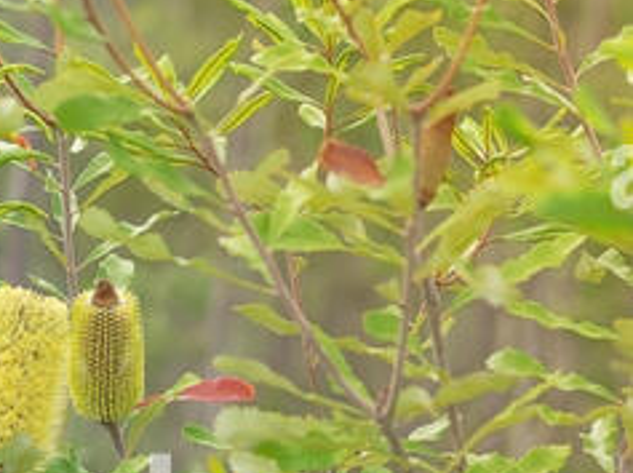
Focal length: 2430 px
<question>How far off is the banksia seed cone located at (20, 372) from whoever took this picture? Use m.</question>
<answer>Its depth is about 1.481 m.</answer>
